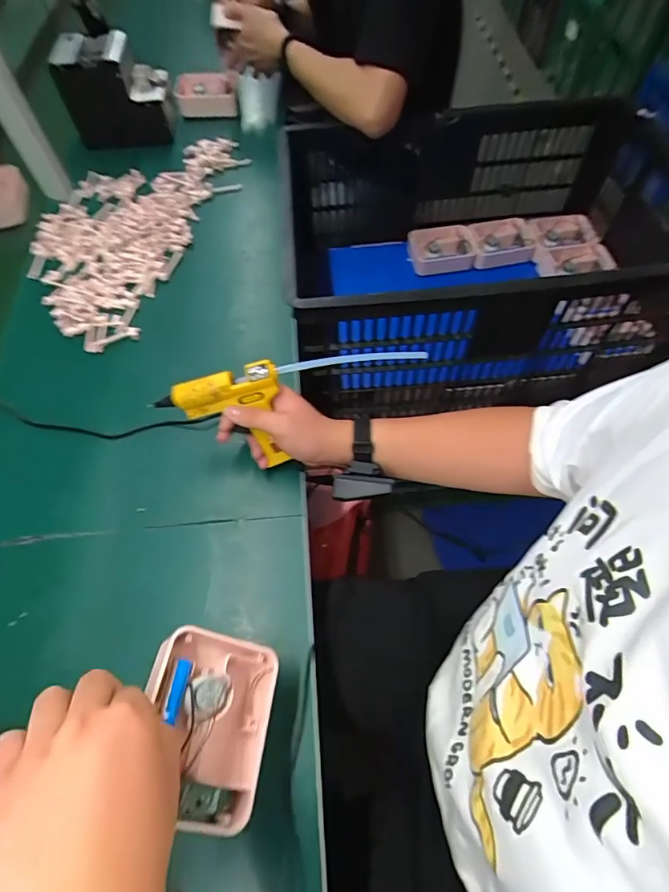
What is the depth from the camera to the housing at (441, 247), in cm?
97.5
